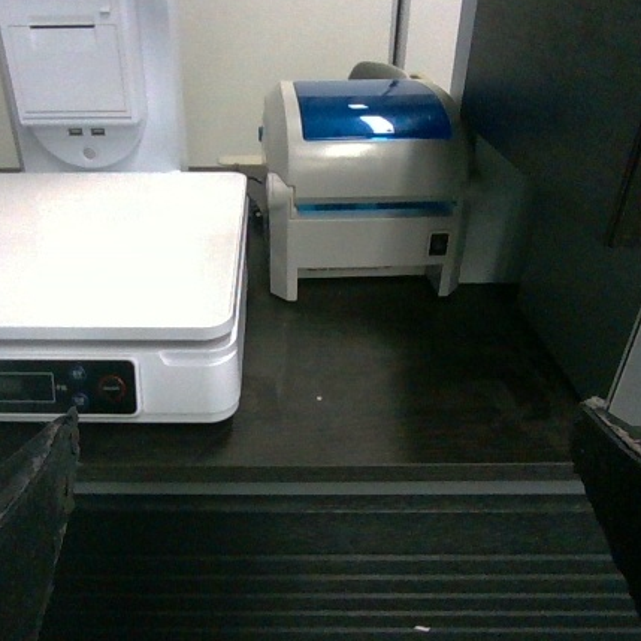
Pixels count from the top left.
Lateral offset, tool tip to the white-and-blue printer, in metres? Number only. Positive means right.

0.069

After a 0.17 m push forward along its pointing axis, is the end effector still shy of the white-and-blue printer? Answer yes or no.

Yes

